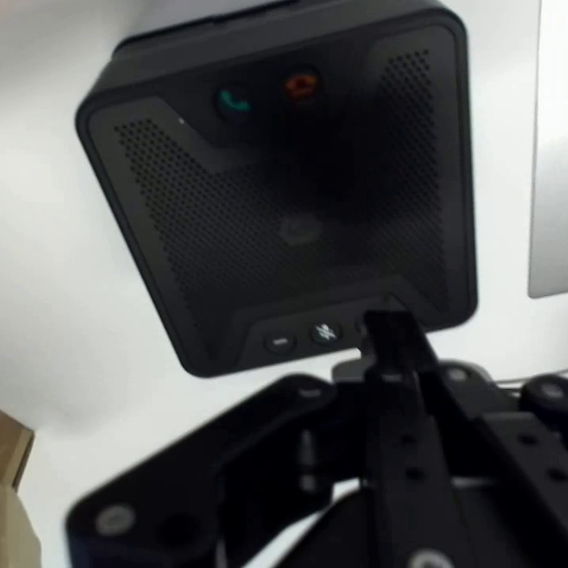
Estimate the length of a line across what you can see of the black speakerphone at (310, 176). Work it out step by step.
Physical span ~ 11.3 cm
Edges: (116, 217), (470, 143)
Span in the image = sqrt((470 - 116)**2 + (217 - 143)**2) = 362 px
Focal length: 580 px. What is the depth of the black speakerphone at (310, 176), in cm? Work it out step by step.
Depth = focal length * physical span / span in the image = 580 * 11.3 / 362 = 18.1 cm
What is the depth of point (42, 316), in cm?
29.5
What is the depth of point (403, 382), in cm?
12.5
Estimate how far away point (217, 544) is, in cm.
8.8
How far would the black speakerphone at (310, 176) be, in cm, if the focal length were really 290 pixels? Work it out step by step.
Depth = focal length * physical span / span in the image = 290 * 11.3 / 362 = 9.1 cm
